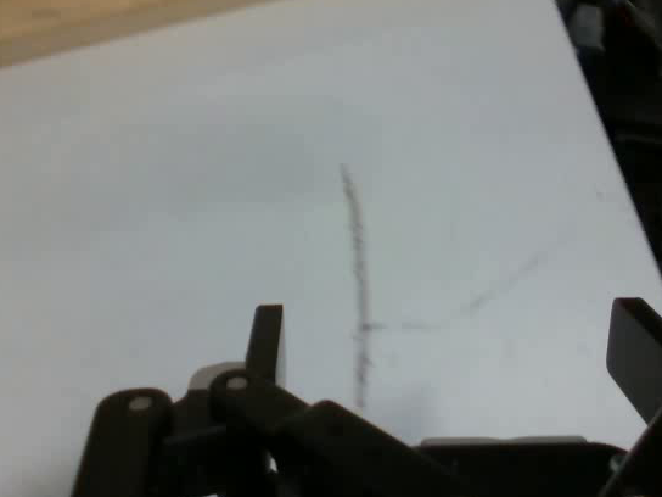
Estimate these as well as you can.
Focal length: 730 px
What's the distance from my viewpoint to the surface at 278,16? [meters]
Depth: 0.325 meters.
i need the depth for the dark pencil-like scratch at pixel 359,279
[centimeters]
It's roughly 29.1 centimeters from the lens.
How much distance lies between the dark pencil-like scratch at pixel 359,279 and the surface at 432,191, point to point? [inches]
roughly 2.0 inches
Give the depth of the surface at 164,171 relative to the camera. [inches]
That's 11.7 inches.
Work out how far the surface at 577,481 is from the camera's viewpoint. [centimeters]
I'd estimate 10.8 centimeters.
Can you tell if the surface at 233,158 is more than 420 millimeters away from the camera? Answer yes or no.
No
